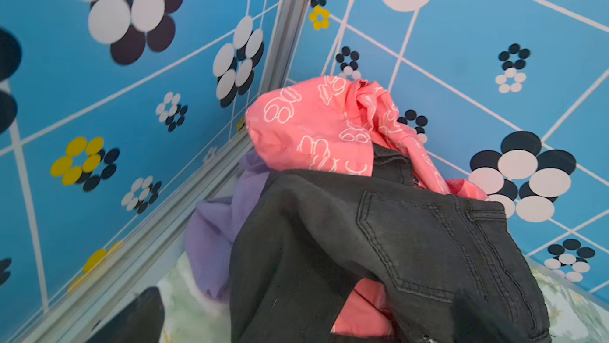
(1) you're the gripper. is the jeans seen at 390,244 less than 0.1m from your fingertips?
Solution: no
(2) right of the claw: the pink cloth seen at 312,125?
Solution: yes
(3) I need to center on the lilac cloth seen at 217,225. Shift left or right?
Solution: Going by the photo, left.
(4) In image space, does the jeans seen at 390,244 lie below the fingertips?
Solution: No.
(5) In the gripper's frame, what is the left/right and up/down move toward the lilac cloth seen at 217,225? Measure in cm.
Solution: Move the gripper 10.0cm left and 17.0cm down.
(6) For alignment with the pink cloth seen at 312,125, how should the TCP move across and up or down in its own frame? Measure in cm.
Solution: Move 2.1cm right and 7.3cm down.
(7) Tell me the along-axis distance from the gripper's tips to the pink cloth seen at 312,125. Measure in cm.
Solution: Close to 29.1cm.
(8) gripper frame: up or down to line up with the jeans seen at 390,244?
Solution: Go down.
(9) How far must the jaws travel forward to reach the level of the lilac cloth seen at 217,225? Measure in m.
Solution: It's 0.223m.
